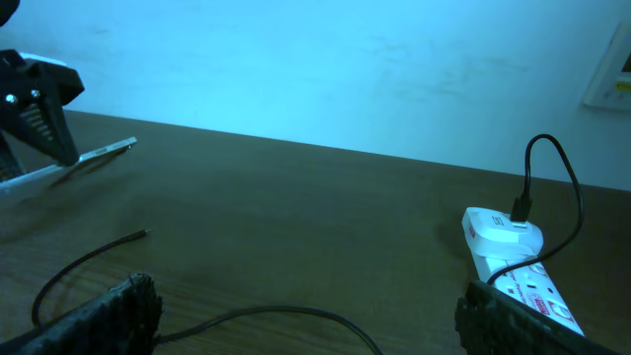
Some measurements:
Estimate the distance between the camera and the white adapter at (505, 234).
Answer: The white adapter at (505, 234) sits about 12.9 in away.
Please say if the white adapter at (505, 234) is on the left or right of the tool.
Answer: Right!
